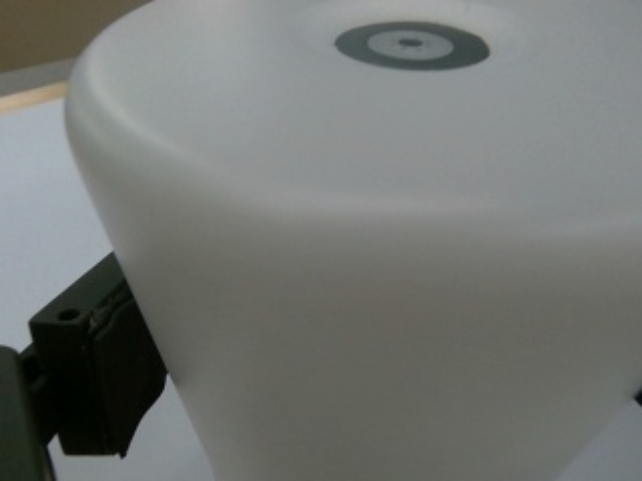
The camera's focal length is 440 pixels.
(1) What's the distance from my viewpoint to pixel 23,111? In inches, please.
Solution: The depth is 13.6 in.
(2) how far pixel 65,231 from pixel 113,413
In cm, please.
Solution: Straight line: 19.4 cm.
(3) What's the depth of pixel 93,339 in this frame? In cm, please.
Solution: Maybe 6.8 cm.
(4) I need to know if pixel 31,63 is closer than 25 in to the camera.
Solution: no
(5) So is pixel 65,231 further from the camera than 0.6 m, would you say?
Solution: no
